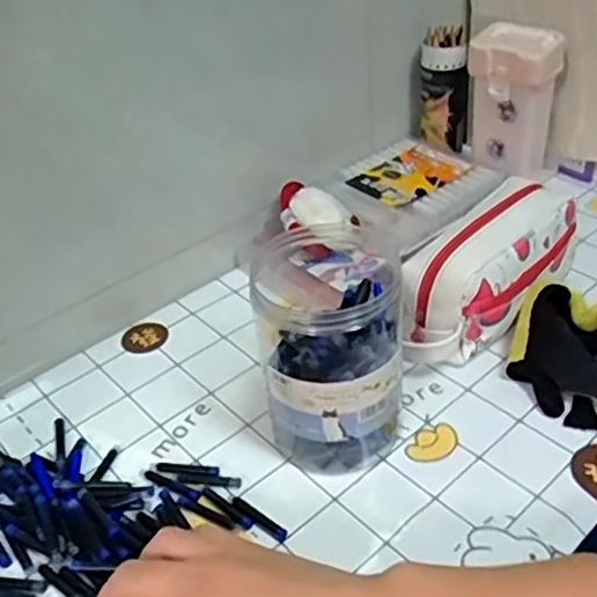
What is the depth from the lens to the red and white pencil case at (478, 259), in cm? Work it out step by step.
Edges: (402, 339), (575, 201)
Actual size across the view ≈ 18.9 cm
Size in pixels = √((575 − 402)² + (339 − 201)²) = 221 px
Focal length ≈ 710 px
Depth = focal length × actual size / size in pixels = 710 × 18.9 / 221 = 60.7 cm
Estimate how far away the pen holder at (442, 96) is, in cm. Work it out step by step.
Edges: (442, 25), (442, 149)
Actual size across the view ≈ 13.3 cm
Size in pixels = 149 − 25 = 124 px
Depth = focal length × actual size / size in pixels = 710 × 13.3 / 124 = 76.2 cm
